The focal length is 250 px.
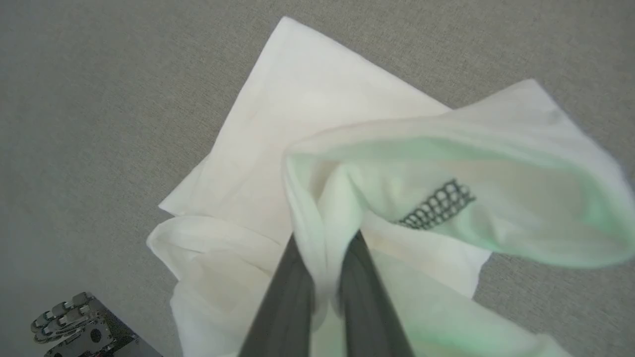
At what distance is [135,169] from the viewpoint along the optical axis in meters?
0.20

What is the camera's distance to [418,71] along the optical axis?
0.18 m

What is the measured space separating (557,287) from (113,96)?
1.226ft

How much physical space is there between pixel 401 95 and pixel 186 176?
0.17 meters

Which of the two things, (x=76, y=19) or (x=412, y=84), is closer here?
(x=412, y=84)

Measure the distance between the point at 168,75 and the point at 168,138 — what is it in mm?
55

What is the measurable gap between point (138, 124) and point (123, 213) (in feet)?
0.25

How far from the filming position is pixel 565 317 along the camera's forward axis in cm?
15.1

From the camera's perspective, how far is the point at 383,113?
17.3 centimetres

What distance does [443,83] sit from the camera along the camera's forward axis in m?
0.17

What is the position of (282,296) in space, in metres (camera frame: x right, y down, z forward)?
(-0.009, 0.030, 0.060)

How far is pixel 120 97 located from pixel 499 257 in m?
0.32

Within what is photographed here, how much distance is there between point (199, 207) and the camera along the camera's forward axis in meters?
0.18

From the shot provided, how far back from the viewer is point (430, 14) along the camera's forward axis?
7.29 inches

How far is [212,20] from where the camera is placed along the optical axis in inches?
8.06

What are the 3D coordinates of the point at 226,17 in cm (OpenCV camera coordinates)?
(-7.7, -13.7, 20.4)

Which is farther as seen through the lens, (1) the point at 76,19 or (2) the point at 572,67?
(1) the point at 76,19

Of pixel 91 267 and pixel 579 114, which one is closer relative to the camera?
pixel 579 114

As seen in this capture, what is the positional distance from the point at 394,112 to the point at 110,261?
255 mm

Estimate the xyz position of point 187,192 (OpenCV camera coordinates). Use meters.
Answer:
(-0.098, 0.011, 0.184)

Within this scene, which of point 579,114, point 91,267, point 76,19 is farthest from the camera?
point 76,19

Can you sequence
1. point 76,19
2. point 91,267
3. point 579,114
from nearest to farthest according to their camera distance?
point 579,114 → point 91,267 → point 76,19

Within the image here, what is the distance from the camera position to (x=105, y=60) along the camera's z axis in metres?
0.22
